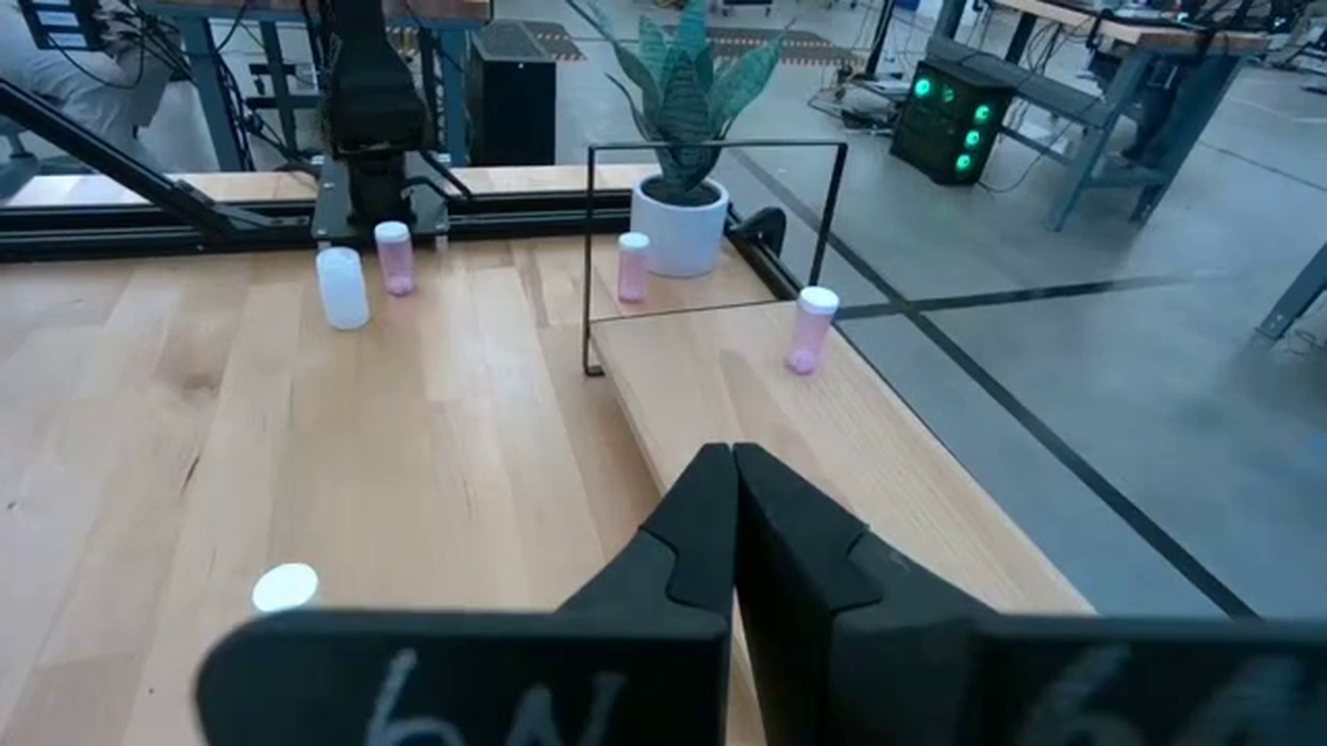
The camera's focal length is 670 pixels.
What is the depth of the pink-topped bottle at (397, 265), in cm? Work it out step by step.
True span ~ 6.7 cm
Edges: (390, 221), (403, 295)
Span in pixels = sqrt((403 - 390)**2 + (295 - 221)**2) = 75 px
Depth = focal length * true span / span in pixels = 670 * 6.7 / 75 = 59.9 cm
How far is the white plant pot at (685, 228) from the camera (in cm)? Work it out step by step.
True span ~ 9.2 cm
Edges: (630, 224), (721, 231)
Span in pixels = sqrt((721 - 630)**2 + (231 - 224)**2) = 91 px
Depth = focal length * true span / span in pixels = 670 * 9.2 / 91 = 67.7 cm
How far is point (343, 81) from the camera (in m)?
0.566
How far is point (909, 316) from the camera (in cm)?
242.1
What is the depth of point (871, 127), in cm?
421.5
